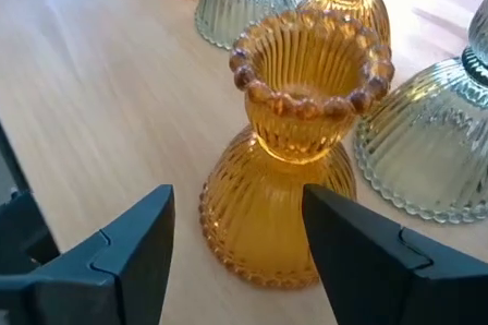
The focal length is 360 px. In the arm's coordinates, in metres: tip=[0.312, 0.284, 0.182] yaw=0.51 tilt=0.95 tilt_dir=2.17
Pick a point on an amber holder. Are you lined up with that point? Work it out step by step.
Amber holder: at (296, 156)
Where the gripper would land, going straight down: (248, 225)
Offset right in the image ≈ 0.016 m
Offset up in the image ≈ 0.010 m
Image right, in the arm's axes = (cos(yaw), sin(yaw)) = (cos(0.51), sin(0.51)) = (0.873, 0.488)
Image up, in the arm's axes = (-sin(yaw), cos(yaw)) = (-0.488, 0.873)
Move = offset right * image right + offset up * image up = 0.016 * (0.873, 0.488) + 0.010 * (-0.488, 0.873) = (0.009, 0.017) m
New position = tip + move = (0.312, 0.284) + (0.009, 0.017) = (0.321, 0.301) m
Length of the move = sqrt(0.009^2 + 0.017^2) = 0.019 m
Lined up (within 0.02 m)? 0.019 < 0.02, so yes
